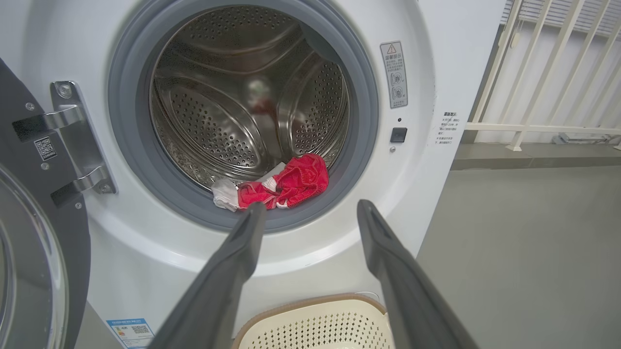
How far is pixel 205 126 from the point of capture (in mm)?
589

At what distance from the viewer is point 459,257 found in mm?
751

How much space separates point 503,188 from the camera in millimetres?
1136

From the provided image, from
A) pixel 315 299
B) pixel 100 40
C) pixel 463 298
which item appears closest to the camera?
pixel 100 40

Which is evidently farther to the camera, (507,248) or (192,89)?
(507,248)

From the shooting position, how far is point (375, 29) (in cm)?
27.3

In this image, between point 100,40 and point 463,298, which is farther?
point 463,298

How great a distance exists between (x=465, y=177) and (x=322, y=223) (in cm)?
115.4

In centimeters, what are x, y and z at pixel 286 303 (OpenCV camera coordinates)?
(-4.6, 25.9, 45.5)

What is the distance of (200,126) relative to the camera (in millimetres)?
582

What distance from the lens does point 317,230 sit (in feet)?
1.340

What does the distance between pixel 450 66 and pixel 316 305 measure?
1.503 feet

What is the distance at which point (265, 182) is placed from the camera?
436 millimetres

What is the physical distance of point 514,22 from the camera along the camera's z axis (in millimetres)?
1219

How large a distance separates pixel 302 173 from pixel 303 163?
0.021 meters

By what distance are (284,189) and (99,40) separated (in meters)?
0.318

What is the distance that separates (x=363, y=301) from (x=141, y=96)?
0.503 meters

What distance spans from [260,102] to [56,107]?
435 mm

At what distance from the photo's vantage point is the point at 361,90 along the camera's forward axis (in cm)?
30.6

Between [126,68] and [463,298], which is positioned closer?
[126,68]

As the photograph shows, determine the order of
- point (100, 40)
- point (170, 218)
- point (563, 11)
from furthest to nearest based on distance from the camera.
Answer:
point (563, 11), point (170, 218), point (100, 40)

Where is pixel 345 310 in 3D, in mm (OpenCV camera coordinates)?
(70, 286, 474)

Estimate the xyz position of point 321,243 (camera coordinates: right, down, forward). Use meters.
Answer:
(0.019, 0.130, 0.421)
